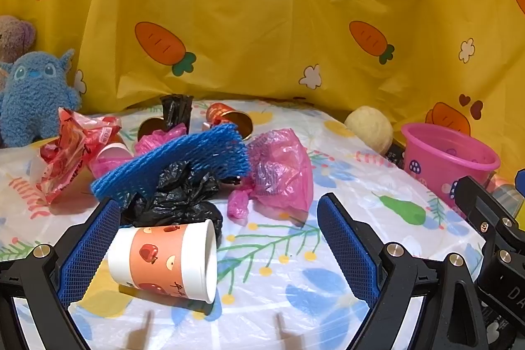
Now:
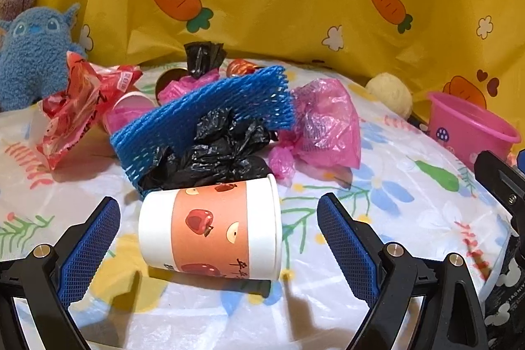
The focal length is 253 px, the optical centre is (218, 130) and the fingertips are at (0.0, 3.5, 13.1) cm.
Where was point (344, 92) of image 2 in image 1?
[296, 141]
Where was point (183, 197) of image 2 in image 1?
[140, 234]
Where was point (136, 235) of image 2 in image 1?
[107, 260]
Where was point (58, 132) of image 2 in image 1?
[53, 174]
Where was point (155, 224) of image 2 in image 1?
[119, 254]
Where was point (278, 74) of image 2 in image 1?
[230, 131]
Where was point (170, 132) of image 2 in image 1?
[140, 180]
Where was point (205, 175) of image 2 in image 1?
[164, 216]
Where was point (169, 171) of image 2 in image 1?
[137, 213]
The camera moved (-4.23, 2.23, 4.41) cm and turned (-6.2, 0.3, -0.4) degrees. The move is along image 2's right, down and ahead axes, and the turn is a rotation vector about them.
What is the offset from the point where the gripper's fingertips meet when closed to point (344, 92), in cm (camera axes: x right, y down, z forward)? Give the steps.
Same point in image 1: (296, 141)
Lens distortion: too large to triangulate
Depth ≈ 23.6 cm
Right of the camera ≈ 13.0 cm
Down from the camera ≈ -3.8 cm
Offset = (right, down, depth) - fingertips = (13.0, -3.8, 23.6) - (0.0, 3.5, 13.1) = (13.0, -7.3, 10.5) cm
Would the fingertips close on that exact spot? no
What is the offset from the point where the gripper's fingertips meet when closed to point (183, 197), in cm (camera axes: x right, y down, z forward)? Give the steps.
Same point in image 1: (140, 234)
Lens distortion: too large to triangulate
Depth ≈ 14.3 cm
Right of the camera = (x - centre x) * depth / focal length = (183 - 218) * 14.3 / 253 = -2.0 cm
Down from the camera = (y - centre y) * depth / focal length = (197 - 130) * 14.3 / 253 = 3.8 cm
Offset = (right, down, depth) - fingertips = (-2.0, 3.8, 14.3) - (0.0, 3.5, 13.1) = (-2.0, 0.3, 1.2) cm
Would the fingertips close on that exact spot? maybe
